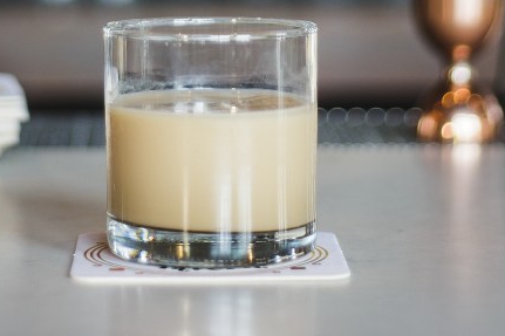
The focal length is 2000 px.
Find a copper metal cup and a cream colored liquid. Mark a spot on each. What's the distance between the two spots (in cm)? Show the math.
Copper metal cup: at (456, 42), depth ≈ 112.2 cm
Cream colored liquid: at (212, 160), depth ≈ 71.5 cm
Offset in the image plane ≈ 14.6 cm
Depth offset = 112.2 - 71.5 = 40.7 cm
Distance = sqrt(offset in the image plane^2 + depth offset^2) = sqrt(14.6^2 + 40.7^2) = 43.2 cm
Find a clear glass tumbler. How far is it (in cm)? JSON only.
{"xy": [210, 139], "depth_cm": 71.5}
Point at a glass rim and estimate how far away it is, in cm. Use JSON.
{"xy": [211, 28], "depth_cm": 75.3}
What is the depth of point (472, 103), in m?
1.109
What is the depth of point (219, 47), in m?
0.714
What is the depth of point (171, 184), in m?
0.718
